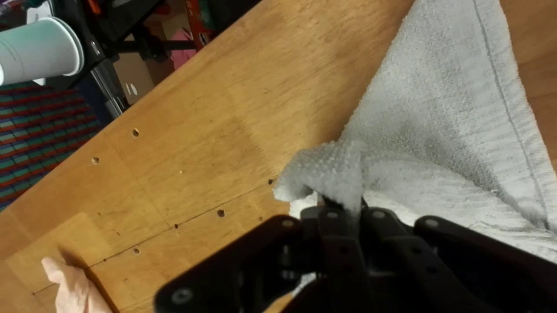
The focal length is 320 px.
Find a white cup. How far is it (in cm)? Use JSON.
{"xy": [41, 49], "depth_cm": 46.0}
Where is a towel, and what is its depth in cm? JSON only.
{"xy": [80, 299], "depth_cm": 46.4}
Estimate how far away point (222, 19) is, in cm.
119.9
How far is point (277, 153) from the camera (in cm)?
31.2
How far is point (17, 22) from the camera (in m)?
0.546
